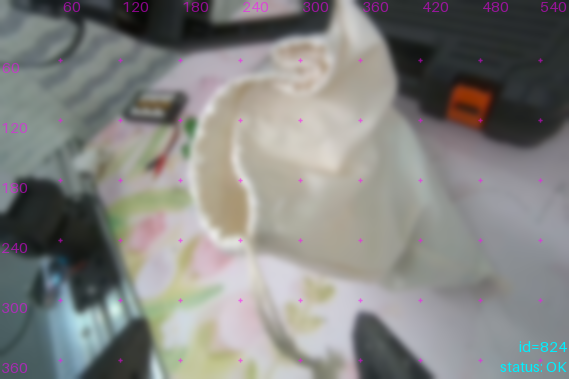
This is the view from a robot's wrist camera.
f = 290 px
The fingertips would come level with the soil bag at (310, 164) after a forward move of 7.3 centimetres.
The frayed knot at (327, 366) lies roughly 23.7 centimetres from the fingertips.
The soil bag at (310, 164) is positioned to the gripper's right.
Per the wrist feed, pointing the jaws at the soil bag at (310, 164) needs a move up.
